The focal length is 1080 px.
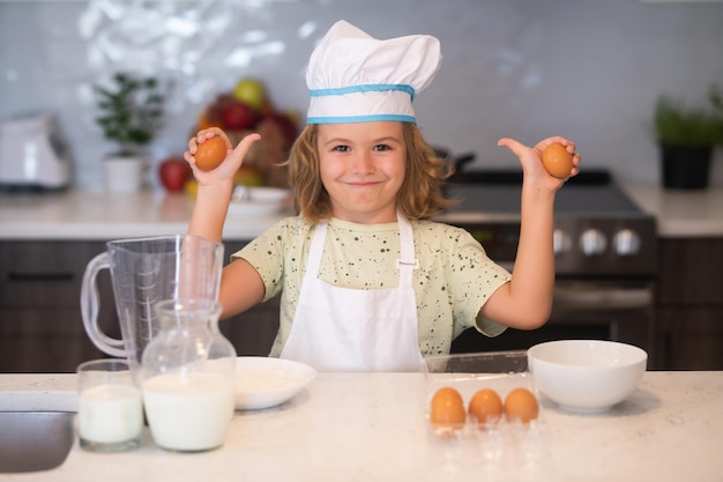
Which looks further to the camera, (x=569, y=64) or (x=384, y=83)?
(x=569, y=64)

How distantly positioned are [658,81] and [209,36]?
4.62 feet

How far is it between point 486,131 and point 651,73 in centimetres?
54

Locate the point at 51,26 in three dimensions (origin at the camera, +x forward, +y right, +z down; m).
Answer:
(3.39, -0.97, -0.67)

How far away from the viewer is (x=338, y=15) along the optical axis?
3.36 metres

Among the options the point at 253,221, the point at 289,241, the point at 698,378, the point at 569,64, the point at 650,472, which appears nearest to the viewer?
the point at 650,472

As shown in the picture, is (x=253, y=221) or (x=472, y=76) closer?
(x=253, y=221)

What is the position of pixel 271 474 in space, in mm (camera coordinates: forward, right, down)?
(1200, -99, 259)

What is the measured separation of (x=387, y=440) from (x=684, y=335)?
5.88 feet

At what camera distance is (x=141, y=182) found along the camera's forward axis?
3.38 m

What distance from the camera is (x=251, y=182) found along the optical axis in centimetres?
320

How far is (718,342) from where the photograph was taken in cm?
289

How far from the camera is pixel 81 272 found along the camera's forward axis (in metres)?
2.85

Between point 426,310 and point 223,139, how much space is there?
0.47m

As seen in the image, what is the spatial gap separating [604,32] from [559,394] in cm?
218

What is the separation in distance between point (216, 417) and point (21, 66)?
247 centimetres

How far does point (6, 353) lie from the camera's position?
2898mm

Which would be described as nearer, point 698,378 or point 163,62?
point 698,378

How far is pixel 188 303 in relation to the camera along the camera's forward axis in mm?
1279

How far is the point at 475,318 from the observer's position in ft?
6.02

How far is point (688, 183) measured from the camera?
331 cm

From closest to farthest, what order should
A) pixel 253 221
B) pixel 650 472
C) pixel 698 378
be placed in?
pixel 650 472 → pixel 698 378 → pixel 253 221

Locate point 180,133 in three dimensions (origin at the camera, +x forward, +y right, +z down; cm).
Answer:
(343, -57, -34)
